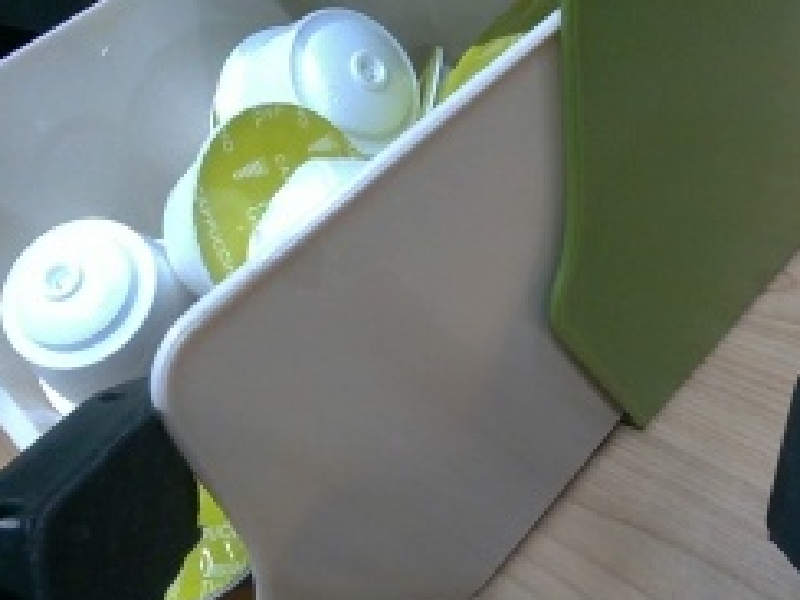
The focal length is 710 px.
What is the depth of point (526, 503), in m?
0.168
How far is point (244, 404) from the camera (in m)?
0.085
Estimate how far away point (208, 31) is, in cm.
19.2
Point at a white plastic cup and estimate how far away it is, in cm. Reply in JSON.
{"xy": [93, 303], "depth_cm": 14.6}
